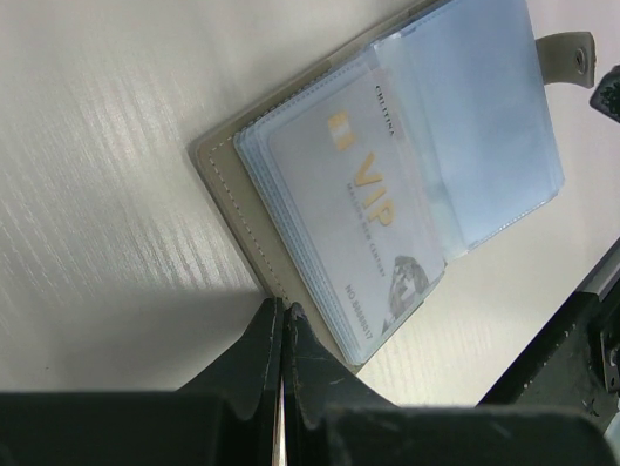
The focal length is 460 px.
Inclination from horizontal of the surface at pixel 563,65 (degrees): 89
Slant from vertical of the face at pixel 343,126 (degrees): 86
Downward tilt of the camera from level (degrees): 50
